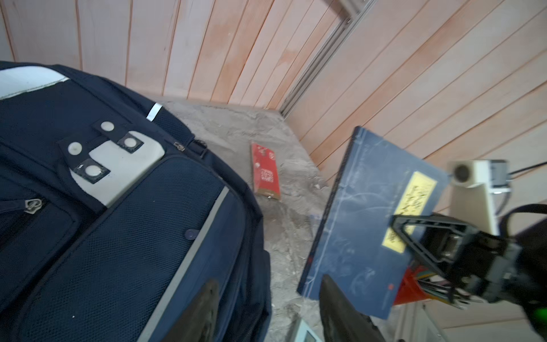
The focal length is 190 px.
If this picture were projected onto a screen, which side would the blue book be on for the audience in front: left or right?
right
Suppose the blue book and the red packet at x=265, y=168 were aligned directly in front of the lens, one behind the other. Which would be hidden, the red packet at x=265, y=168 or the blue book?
the red packet
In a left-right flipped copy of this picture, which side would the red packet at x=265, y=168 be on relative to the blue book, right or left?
right
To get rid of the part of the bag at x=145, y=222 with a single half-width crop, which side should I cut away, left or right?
left
